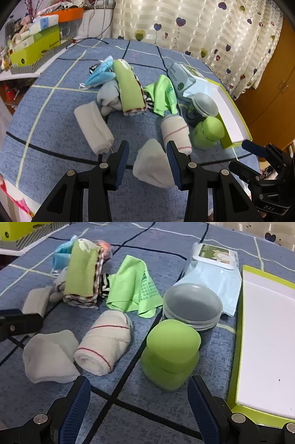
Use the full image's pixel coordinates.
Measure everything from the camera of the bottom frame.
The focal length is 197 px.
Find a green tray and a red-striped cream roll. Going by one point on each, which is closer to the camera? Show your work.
Green tray: pixel (282, 341), depth ≈ 24.2 cm
Red-striped cream roll: pixel (105, 347), depth ≈ 20.1 cm
Compare the depths: 20.1 < 24.2
Closer to the camera: red-striped cream roll
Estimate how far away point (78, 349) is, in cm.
20.1
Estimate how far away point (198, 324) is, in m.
0.198
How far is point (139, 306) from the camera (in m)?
0.277
